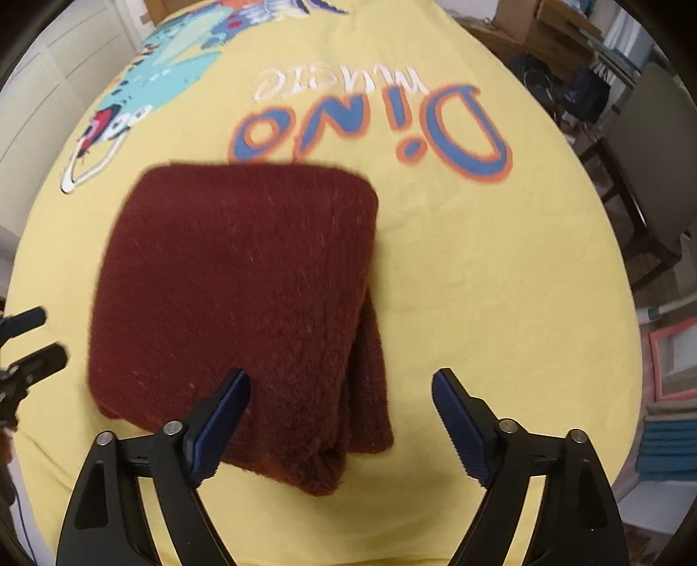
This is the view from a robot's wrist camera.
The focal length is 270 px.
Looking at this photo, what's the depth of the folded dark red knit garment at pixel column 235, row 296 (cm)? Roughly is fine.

15

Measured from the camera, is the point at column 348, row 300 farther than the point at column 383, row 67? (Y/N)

N

